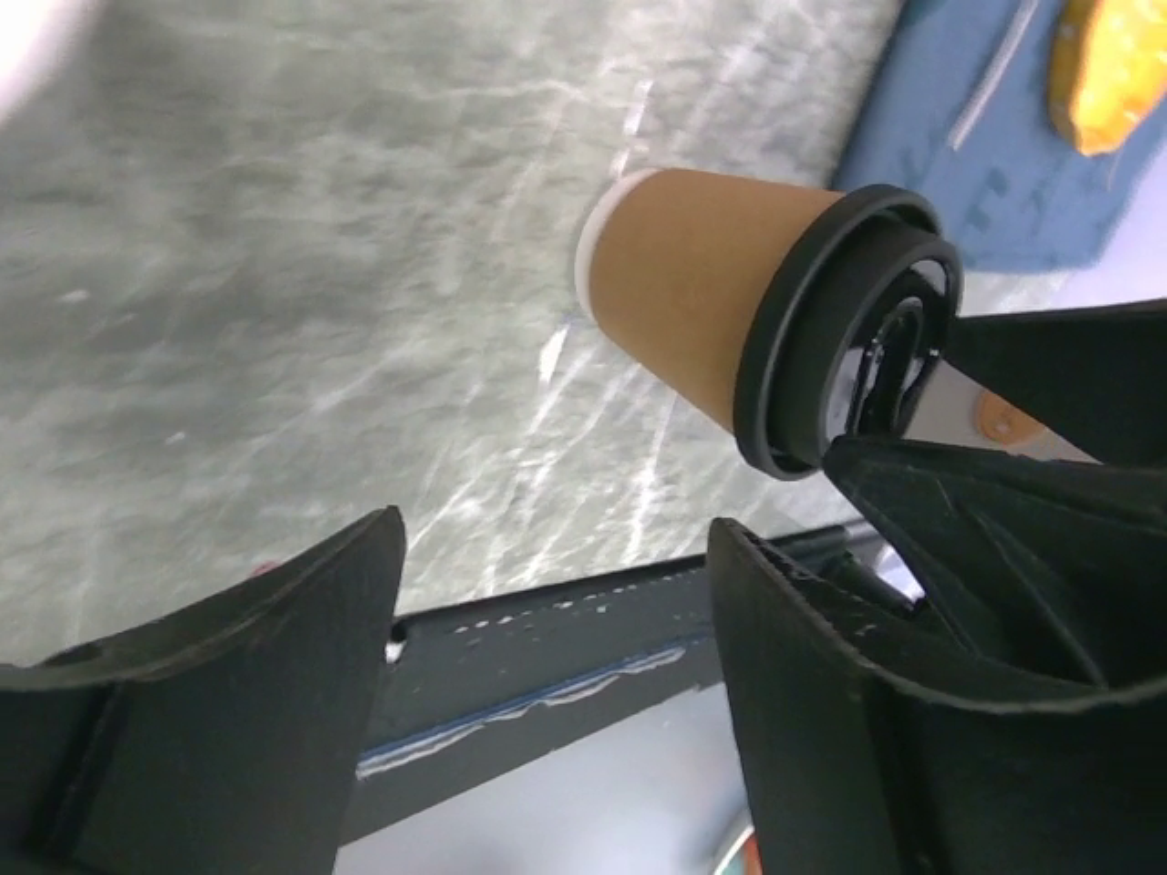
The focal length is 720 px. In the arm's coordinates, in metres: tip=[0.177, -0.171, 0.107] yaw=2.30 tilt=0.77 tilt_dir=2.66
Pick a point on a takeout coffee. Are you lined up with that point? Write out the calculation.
Takeout coffee: pixel (690, 301)
Where the gripper would land if it went straight down: (337, 351)
Offset right in the image ≈ 0.081 m
Offset up in the image ≈ 0.013 m
Image right, in the arm's axes = (cos(yaw), sin(yaw)) = (cos(2.30), sin(2.30)) = (-0.666, 0.746)
Image up, in the arm's axes = (-sin(yaw), cos(yaw)) = (-0.746, -0.666)
Move = offset right × image right + offset up × image up = 0.081 × (-0.666, 0.746) + 0.013 × (-0.746, -0.666) = (-0.064, 0.052) m
Goal = tip + move = (0.177, -0.171) + (-0.064, 0.052) = (0.113, -0.119) m
Distance to move = √((-0.064)² + 0.052²) = 0.082 m
Lined up (within 0.02 m)? 0.082 ≥ 0.02, so no
